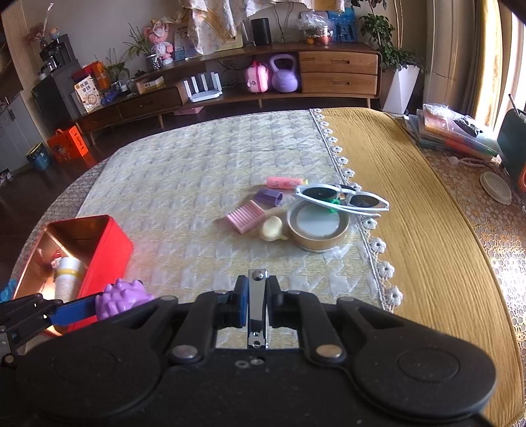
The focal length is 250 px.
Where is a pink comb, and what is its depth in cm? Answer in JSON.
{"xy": [247, 215], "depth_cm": 33.0}
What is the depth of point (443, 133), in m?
0.360
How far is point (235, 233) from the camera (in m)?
0.316
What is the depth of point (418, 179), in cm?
33.4
